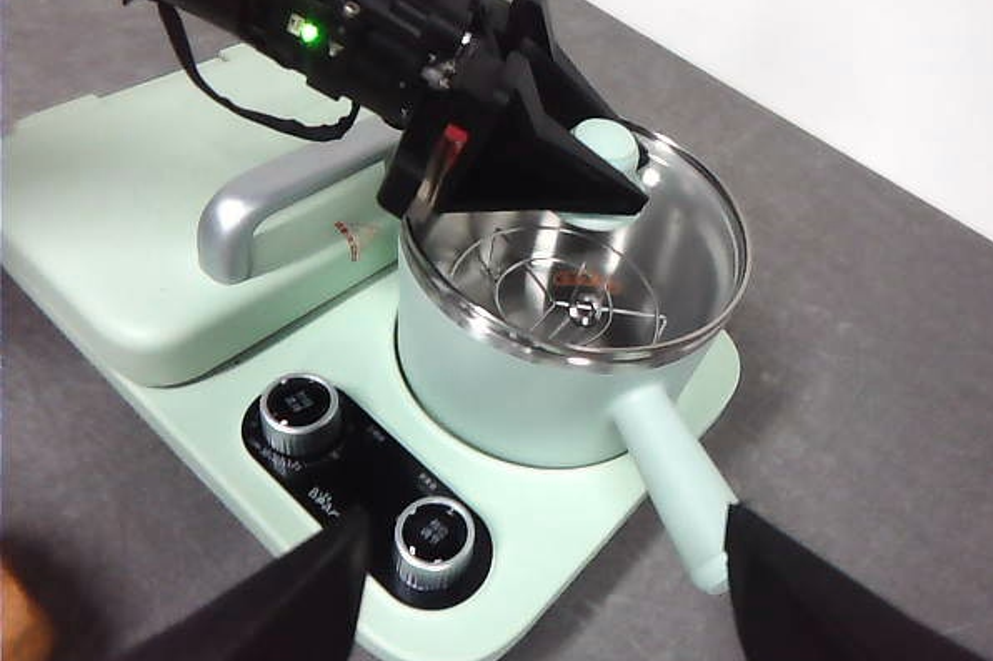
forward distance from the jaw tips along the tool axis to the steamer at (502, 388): 18.1 cm.
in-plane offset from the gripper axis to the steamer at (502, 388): Left: 1.9 cm / down: 5.5 cm.
